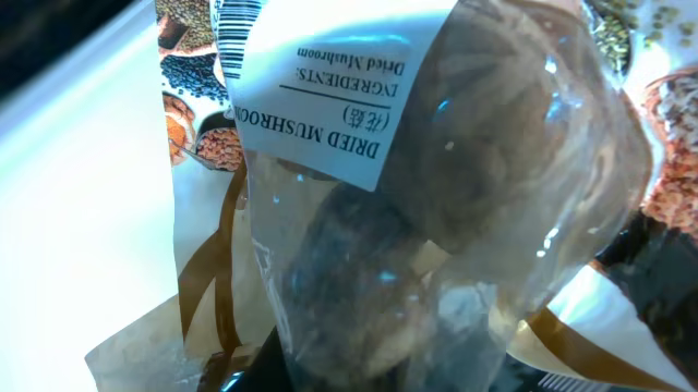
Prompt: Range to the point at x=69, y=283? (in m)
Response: 0.419 meters

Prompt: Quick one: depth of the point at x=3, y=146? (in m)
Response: 0.385 meters

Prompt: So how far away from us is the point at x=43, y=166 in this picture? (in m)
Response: 0.392 meters

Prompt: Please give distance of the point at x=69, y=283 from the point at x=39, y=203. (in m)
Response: 0.101 meters

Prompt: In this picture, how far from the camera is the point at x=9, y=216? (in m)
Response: 0.398 meters

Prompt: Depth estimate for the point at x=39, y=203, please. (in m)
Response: 0.398 meters

